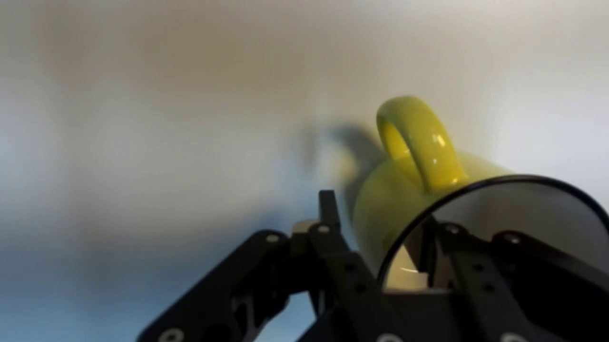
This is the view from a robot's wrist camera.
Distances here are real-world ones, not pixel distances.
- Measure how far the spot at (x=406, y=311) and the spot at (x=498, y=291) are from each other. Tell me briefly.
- Close to 2.4 cm.
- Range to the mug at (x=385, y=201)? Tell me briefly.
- Looks like 15.9 cm.
